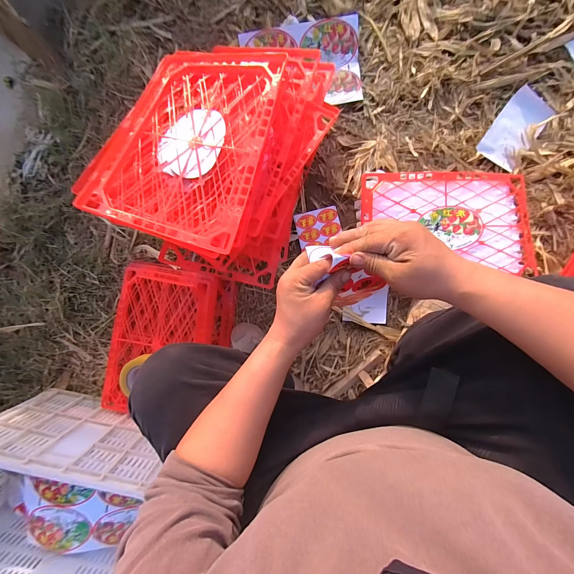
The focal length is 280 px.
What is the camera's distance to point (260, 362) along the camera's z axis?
0.355m

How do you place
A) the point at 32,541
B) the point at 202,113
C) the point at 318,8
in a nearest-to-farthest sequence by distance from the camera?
the point at 202,113 < the point at 32,541 < the point at 318,8

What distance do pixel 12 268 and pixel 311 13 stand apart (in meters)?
1.159

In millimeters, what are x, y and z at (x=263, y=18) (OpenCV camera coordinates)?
(-68, -783, 822)

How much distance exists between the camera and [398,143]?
76.7 centimetres

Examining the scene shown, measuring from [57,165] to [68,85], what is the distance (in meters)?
0.223

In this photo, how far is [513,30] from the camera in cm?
75.6

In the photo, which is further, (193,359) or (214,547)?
(193,359)

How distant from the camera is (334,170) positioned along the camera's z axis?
0.786 meters

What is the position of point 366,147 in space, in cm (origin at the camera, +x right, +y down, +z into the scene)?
(21.4, -37.5, 75.8)

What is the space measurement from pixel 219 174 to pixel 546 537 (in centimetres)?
61.6

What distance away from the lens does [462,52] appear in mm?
775

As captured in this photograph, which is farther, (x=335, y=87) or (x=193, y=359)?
(x=335, y=87)

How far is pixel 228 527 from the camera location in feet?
0.947

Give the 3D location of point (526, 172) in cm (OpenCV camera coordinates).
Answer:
(61.9, -29.7, 73.2)

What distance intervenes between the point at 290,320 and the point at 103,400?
725 mm

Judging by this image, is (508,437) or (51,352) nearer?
(508,437)

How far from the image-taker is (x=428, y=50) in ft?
2.520

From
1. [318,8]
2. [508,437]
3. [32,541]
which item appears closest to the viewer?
[508,437]

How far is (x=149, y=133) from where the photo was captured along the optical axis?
580 mm

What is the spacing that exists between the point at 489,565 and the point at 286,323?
0.255 m

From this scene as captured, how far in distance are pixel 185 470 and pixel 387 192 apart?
0.711 metres

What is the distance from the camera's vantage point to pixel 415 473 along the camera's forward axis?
0.252 metres
